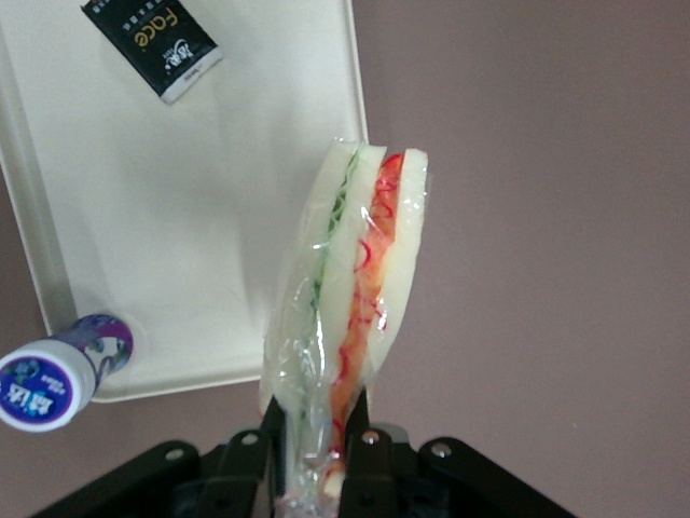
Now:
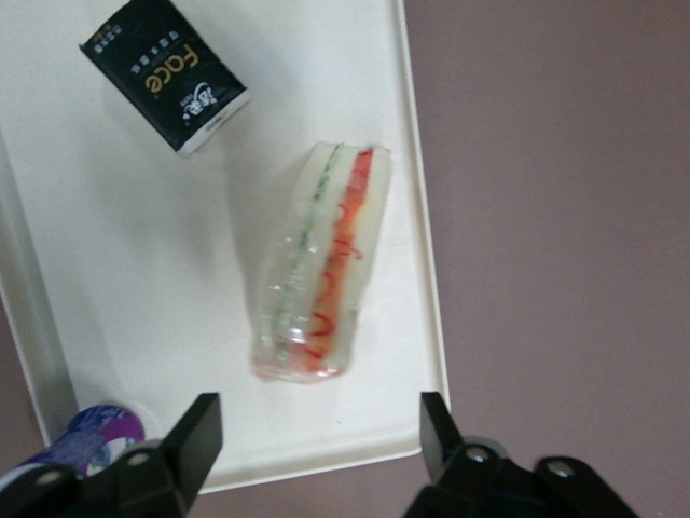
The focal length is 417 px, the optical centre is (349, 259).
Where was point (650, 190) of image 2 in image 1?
[564, 143]
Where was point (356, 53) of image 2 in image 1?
[312, 20]
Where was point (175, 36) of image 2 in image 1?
[158, 0]
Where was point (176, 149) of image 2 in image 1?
[159, 94]
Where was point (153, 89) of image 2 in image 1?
[141, 43]
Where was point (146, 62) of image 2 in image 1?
[135, 21]
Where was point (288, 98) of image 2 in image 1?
[254, 57]
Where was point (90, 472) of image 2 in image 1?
[87, 351]
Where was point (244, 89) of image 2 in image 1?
[215, 46]
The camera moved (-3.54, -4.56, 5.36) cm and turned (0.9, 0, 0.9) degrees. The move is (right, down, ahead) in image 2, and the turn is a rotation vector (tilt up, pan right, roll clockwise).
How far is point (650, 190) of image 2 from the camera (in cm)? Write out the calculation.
Match in image 1: (564, 143)
Lens distortion: small
With the camera's turn undone = (564, 143) rotated by (-0.9, 0, -0.9) degrees = (561, 147)
Parallax in x = 561 - 650 = -89 px
Pixels from centre = 561 - 349 = 212 px
Depth = (focal length * move right - pixels from centre * move ahead) / parallax = (417 * (-3.54) - 212 * 5.36) / (-89) = (-1476.18 - 1136.32) / (-89) = -2612.5 / (-89) = 29.4 cm
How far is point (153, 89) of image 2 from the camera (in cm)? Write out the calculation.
Match in image 1: (141, 43)
Lens distortion: small
With the camera's turn undone = (141, 43) rotated by (-0.9, 0, -0.9) degrees = (139, 54)
Parallax in y = 54 - 89 = -35 px
Pixels from centre = 54 - 259 = -205 px
Depth = (focal length * move down - pixels from centre * move ahead) / parallax = (417 * (-4.56) - (-205) * 5.36) / (-35) = (-1901.52 - (-1098.8)) / (-35) = -802.72 / (-35) = 22.9 cm
